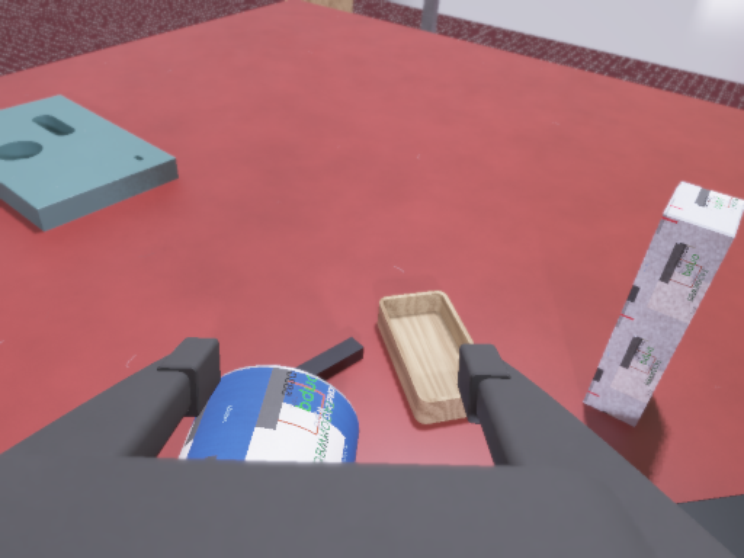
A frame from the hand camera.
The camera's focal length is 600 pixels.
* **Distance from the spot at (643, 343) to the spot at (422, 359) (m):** 0.111
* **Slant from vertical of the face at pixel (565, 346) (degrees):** 90
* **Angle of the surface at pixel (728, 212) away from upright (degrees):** 90
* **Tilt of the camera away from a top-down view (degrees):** 52
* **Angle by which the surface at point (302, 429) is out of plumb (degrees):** 65
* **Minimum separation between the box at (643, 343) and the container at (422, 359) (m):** 0.049
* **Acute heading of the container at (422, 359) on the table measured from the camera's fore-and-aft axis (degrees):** 18
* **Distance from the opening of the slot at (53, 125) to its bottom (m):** 0.014
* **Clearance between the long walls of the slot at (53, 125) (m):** 0.017
